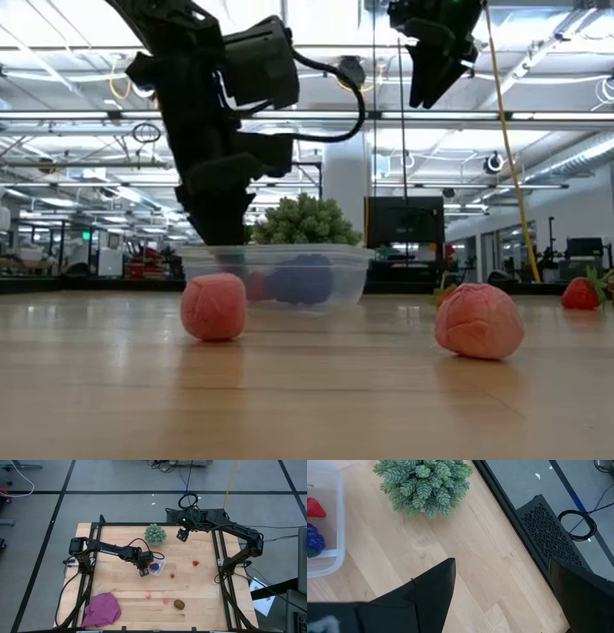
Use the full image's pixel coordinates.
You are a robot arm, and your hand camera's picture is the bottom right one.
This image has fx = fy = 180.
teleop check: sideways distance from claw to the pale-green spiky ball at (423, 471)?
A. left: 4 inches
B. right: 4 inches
A.
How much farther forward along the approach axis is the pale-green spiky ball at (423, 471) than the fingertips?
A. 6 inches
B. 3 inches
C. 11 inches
A.
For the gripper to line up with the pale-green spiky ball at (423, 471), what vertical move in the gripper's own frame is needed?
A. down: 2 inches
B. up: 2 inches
B.
